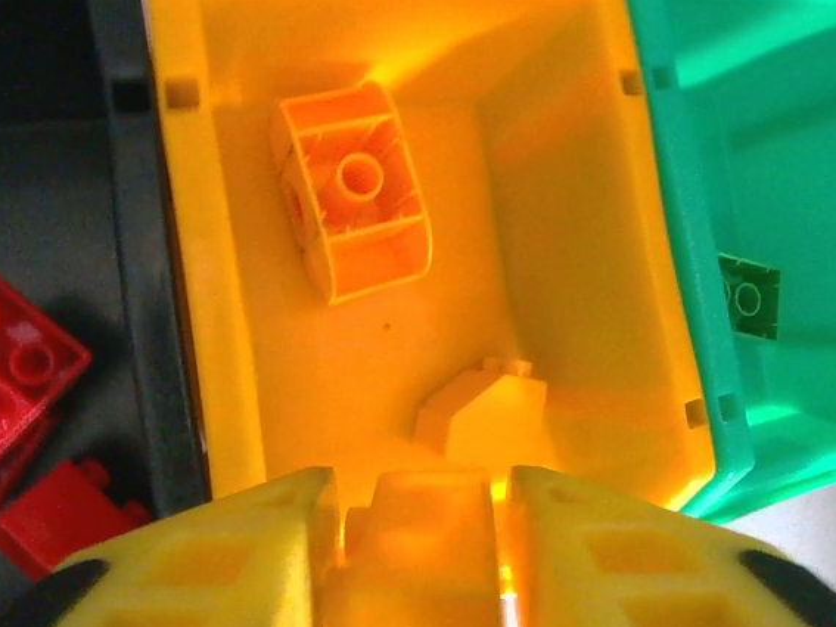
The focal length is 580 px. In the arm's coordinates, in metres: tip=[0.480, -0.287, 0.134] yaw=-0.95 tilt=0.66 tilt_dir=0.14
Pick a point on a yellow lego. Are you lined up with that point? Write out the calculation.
Yellow lego: at (419, 522)
Spot straight below the gripper: (421, 496)
Error right in the image ≈ -0.004 m
Error up in the image ≈ -0.001 m
Image right, in the arm's axes = (cos(yaw), sin(yaw)) = (cos(-0.95), sin(-0.95)) = (0.582, -0.813)
Image up, in the arm's axes = (-sin(yaw), cos(yaw)) = (0.813, 0.582)
Move = error right × image right + error up × image up = -0.004 × (0.582, -0.813) + (-0.001) × (0.813, 0.582) = (-0.003, 0.003) m
Target = tip + move = (0.480, -0.287) + (-0.003, 0.003) = (0.477, -0.284) m
Length of the move = √((-0.003)² + 0.003²) = 0.004 m
Lined up (within 0.02 m)? 0.004 < 0.02, so yes
